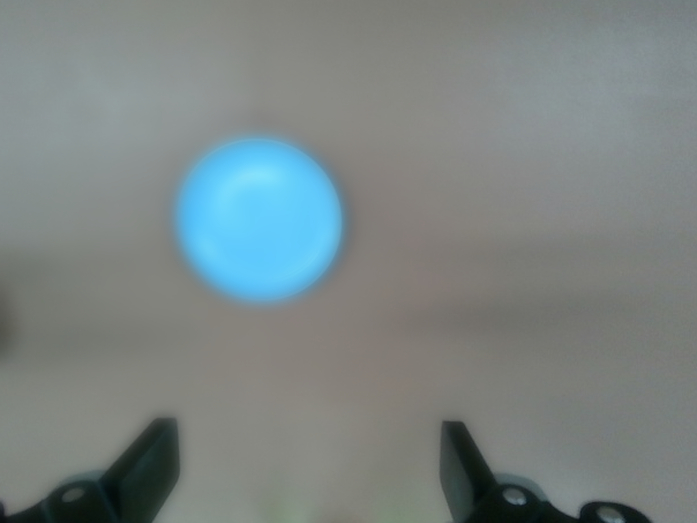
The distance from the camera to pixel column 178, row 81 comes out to 522 mm.
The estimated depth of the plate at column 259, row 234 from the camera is 559 mm.
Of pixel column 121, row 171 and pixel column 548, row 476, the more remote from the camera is pixel column 548, row 476.
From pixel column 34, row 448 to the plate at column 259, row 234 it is 463 mm.
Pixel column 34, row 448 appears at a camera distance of 630 mm.
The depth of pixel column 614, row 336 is 609 mm.
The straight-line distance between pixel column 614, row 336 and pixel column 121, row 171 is 681 mm.
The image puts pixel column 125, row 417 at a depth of 623 mm.
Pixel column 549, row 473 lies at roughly 658 mm from the camera.
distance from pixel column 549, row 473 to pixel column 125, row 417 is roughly 625 mm
